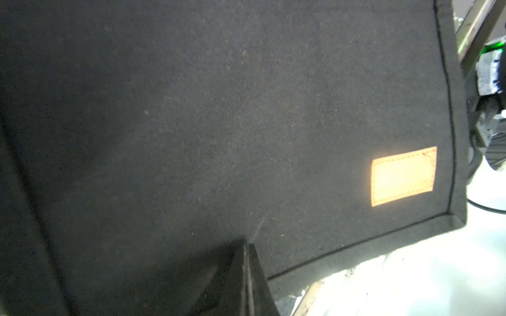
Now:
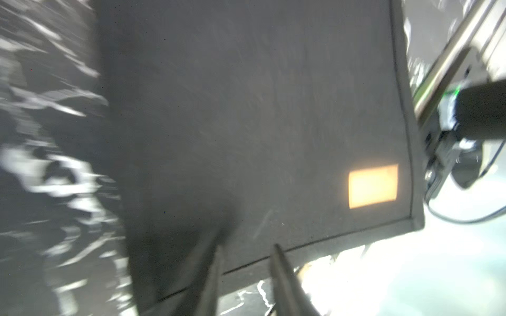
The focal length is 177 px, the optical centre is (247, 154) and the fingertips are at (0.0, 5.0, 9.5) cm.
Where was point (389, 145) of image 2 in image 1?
[425, 119]
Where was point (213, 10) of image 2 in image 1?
out of view
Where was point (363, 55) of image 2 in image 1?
out of view
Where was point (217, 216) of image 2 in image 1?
[185, 239]
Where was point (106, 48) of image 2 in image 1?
out of view
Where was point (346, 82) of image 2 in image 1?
[368, 27]
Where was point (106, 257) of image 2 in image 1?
out of view
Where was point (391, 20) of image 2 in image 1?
out of view
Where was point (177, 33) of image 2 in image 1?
out of view
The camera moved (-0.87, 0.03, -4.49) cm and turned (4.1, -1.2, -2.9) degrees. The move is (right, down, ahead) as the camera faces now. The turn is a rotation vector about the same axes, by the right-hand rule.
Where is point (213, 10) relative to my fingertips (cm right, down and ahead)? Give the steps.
Same point in image 1: out of view, so can't triangulate
Estimated depth ≈ 12.6 cm
Right of the camera ≈ -2.4 cm
Down from the camera ≈ -9.6 cm
Offset = (right, down, depth) − fingertips = (-2.4, -9.6, 12.6) − (0.0, 5.0, 9.5) = (-2.4, -14.6, 3.1) cm
Between the fingers? no
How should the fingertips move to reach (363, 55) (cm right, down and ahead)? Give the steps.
Same point in image 1: out of view, so can't triangulate
Estimated depth ≈ 16.3 cm
Right of the camera ≈ 10.7 cm
Down from the camera ≈ -8.5 cm
Offset = (right, down, depth) − fingertips = (10.7, -8.5, 16.3) − (0.0, 5.0, 9.5) = (10.7, -13.5, 6.8) cm
Between the fingers? no
